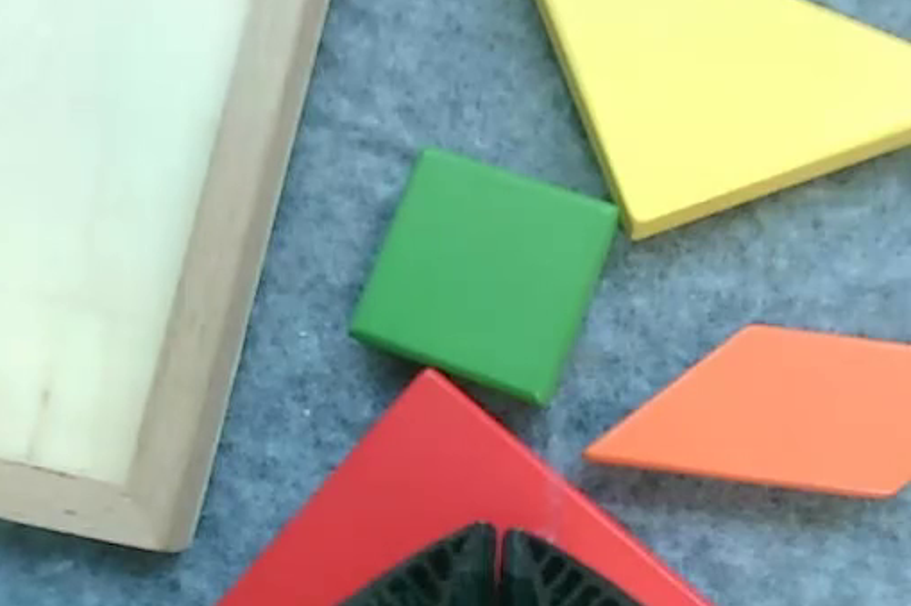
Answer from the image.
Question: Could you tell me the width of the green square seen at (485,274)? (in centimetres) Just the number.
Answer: 3.6

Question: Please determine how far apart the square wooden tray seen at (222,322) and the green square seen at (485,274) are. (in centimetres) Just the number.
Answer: 4.4

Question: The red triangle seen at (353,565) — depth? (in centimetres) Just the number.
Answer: 12.7

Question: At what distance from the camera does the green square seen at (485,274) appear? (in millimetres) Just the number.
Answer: 133

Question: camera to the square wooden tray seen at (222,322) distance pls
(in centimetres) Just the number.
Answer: 13.2

